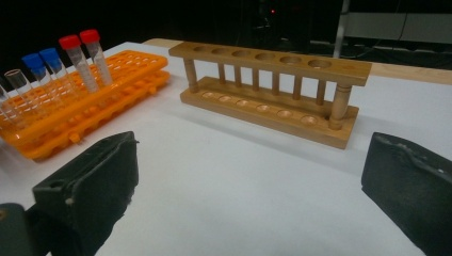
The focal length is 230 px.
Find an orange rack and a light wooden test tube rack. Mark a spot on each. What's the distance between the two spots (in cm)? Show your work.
Orange rack: pixel (53, 131), depth ~ 29.5 cm
Light wooden test tube rack: pixel (312, 118), depth ~ 27.8 cm
Gap across the image ~ 32.5 cm
Depth gap = 29.5 - 27.8 = 1.7 cm
Distance = sqrt(gap across the image**2 + depth gap**2) = sqrt(32.5**2 + 1.7**2) = 32.5 cm
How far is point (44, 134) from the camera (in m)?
0.288
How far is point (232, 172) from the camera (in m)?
0.245
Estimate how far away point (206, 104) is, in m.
0.335
